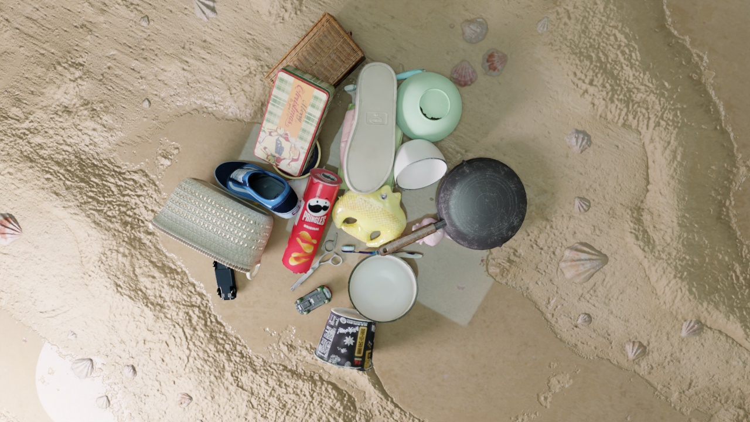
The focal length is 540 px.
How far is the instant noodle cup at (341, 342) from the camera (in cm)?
120.9
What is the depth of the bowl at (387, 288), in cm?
119.5
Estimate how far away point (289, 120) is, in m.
1.06
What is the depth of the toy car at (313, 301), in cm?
124.6
